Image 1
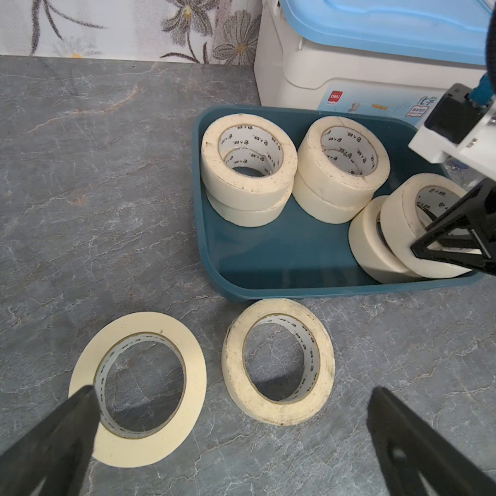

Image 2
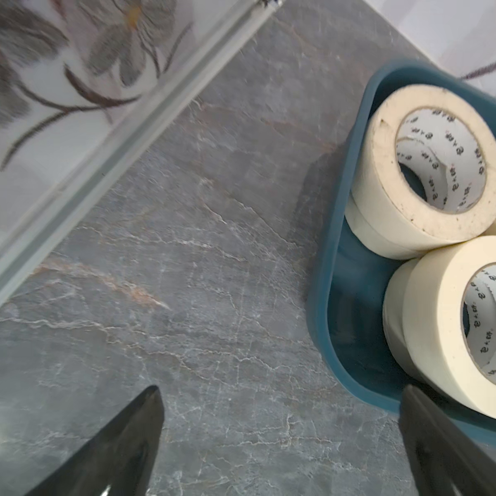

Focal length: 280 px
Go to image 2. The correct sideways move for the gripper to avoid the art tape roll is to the left.
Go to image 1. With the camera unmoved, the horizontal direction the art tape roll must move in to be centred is right.
